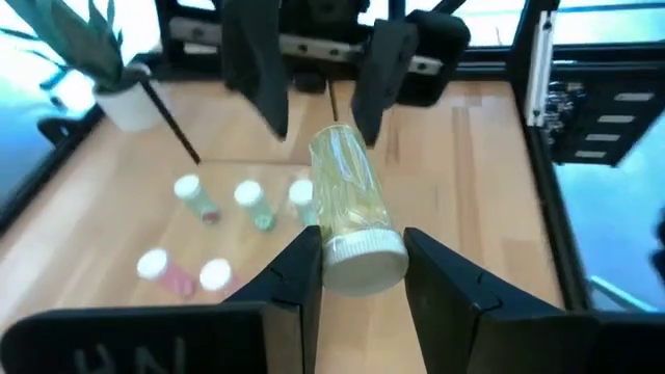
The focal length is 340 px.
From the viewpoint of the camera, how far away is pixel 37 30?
17.90 inches

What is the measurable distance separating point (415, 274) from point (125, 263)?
0.442m

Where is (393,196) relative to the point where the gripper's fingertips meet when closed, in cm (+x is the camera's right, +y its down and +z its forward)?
(6.4, -1.1, 32.7)

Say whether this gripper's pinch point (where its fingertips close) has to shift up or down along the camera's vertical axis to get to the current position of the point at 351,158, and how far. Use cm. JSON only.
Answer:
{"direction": "up", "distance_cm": 3.1}

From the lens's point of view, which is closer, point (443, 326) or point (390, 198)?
point (443, 326)

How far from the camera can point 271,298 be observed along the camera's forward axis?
63mm

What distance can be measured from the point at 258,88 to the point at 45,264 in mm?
450

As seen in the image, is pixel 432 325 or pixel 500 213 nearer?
pixel 432 325

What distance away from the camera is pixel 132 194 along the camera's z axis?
19.47 inches

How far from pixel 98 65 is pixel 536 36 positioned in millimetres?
645

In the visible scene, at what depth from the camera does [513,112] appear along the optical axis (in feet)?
1.666

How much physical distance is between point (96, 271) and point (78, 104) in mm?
373

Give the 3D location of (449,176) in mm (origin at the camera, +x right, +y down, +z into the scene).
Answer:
(151, -20, 446)

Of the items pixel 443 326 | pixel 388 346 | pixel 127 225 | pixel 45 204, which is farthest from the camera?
pixel 45 204

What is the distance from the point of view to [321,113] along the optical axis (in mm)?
554

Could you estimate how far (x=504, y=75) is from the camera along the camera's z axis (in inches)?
21.83

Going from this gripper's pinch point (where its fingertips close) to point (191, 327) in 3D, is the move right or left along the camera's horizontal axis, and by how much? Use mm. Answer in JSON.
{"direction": "left", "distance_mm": 25}

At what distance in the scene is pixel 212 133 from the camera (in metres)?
0.558

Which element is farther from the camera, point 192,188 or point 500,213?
point 500,213

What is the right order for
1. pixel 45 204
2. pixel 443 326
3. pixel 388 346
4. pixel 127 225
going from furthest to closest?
pixel 45 204, pixel 127 225, pixel 388 346, pixel 443 326

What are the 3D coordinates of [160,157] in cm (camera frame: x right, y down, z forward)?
(-28.1, -5.4, 53.6)

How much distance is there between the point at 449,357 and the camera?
0.077 metres

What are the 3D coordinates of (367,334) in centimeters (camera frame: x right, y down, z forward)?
(3.2, 14.4, 33.7)

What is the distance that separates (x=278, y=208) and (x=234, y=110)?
0.278m

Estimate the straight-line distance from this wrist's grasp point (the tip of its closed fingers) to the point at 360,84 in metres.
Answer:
0.119

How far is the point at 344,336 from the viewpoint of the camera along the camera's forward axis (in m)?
0.339

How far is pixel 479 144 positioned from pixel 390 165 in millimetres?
132
